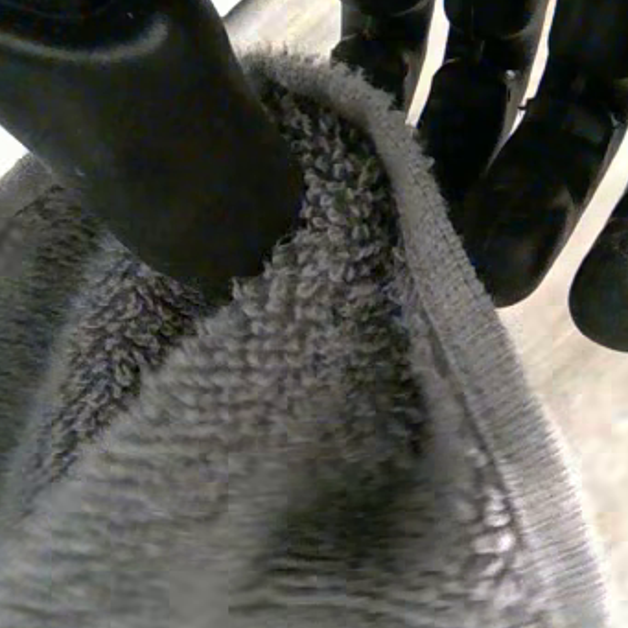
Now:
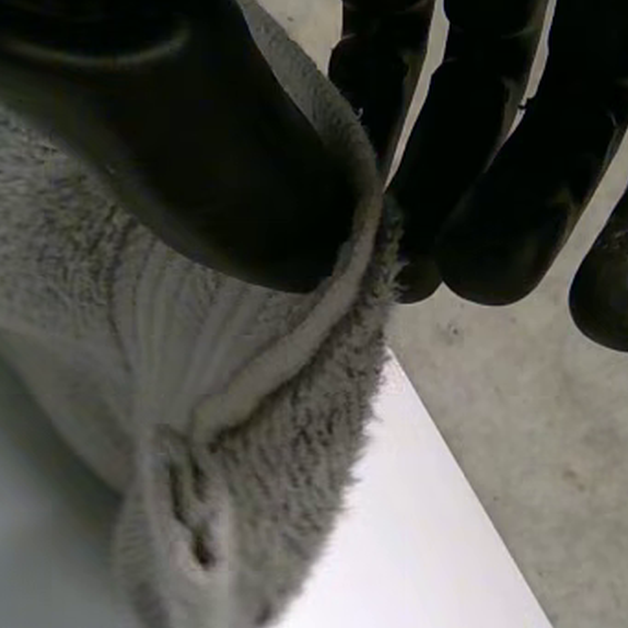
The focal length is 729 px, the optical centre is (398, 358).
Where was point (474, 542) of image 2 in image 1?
out of view
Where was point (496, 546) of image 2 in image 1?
out of view
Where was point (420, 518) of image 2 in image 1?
out of view
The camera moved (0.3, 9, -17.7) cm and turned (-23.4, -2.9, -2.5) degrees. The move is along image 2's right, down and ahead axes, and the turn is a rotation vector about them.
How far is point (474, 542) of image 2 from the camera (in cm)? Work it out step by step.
In image 1: out of view, so can't triangulate
Estimated depth ≈ 76.5 cm
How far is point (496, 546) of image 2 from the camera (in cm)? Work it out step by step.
In image 1: out of view, so can't triangulate
Estimated depth ≈ 80.7 cm
